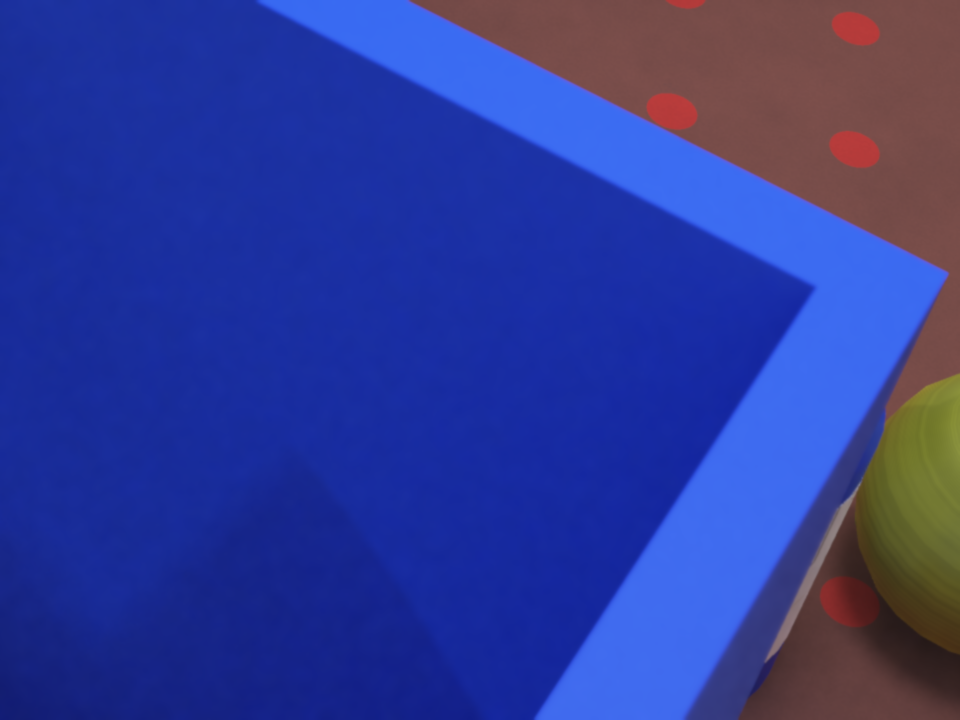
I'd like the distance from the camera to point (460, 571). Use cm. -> Point (460, 571) sits about 37.4 cm away.
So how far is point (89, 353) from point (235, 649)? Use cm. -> It's about 6.6 cm.
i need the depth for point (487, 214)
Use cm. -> The camera is 32.1 cm from point (487, 214).
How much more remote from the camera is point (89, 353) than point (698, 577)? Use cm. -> About 12.0 cm.
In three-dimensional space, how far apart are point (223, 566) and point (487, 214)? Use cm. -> They're about 11.1 cm apart.
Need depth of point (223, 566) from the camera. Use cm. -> I'd say 40.6 cm.
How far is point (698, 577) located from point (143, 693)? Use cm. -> Straight line: 20.4 cm.
